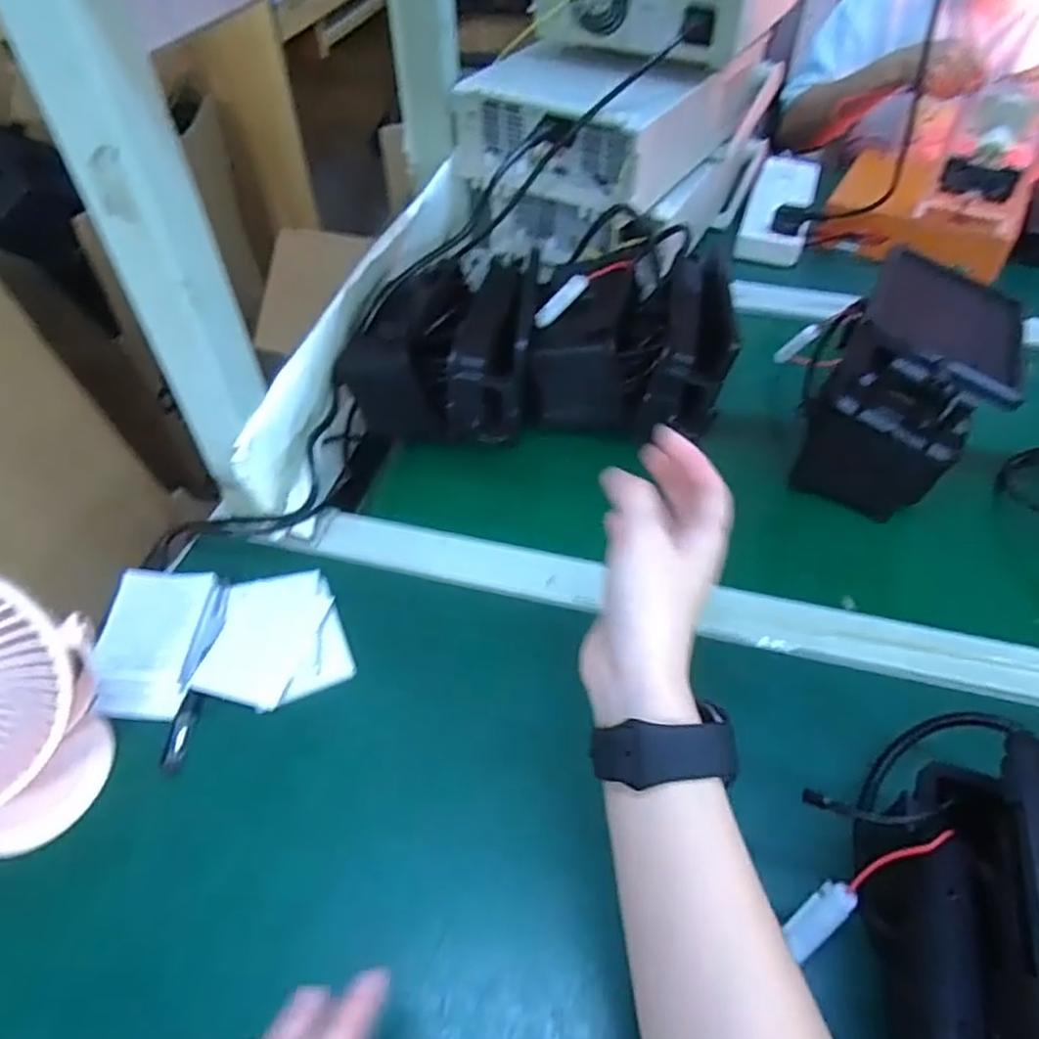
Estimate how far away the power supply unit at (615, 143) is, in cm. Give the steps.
Endpoints: (452, 112), (761, 114)
Actual span ≈ 33.7 cm
Apparent span = √((761 − 452)² + (114 − 112)²) = 309 px
Focal length ≈ 720 px
Depth = focal length × actual span / apparent span = 720 × 33.7 / 309 = 78.5 cm
